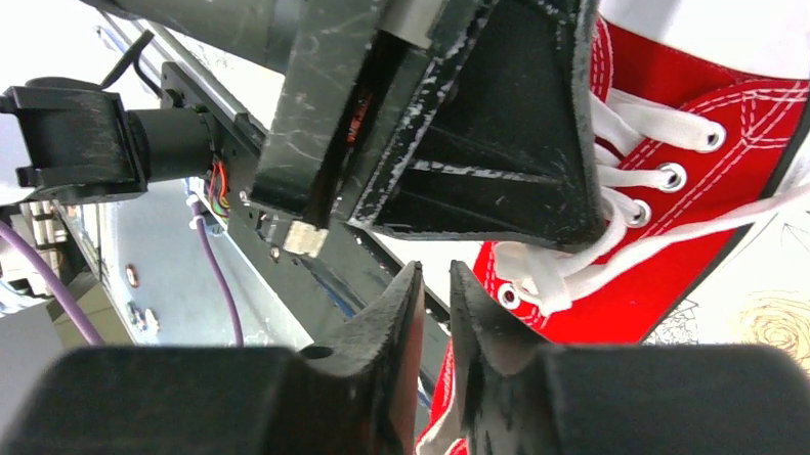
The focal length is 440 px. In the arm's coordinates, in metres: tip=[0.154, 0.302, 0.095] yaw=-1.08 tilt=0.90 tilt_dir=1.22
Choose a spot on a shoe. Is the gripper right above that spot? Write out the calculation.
Shoe: at (728, 50)
Where the gripper would land: (555, 216)
Offset right in the picture ≈ 0.069 m
Offset up in the picture ≈ 0.068 m
Picture right, in the arm's axes = (cos(yaw), sin(yaw)) = (cos(-1.08), sin(-1.08)) = (0.471, -0.882)
Picture up, in the arm's axes = (-sin(yaw), cos(yaw)) = (0.882, 0.471)
Move = offset right × picture right + offset up × picture up = 0.069 × (0.471, -0.882) + 0.068 × (0.882, 0.471) = (0.092, -0.029) m
New position = tip + move = (0.154, 0.302) + (0.092, -0.029) = (0.246, 0.273) m
Distance to move = √(0.092² + (-0.029)²) = 0.096 m
Lined up (within 0.02 m)? 0.096 ≥ 0.02, so no
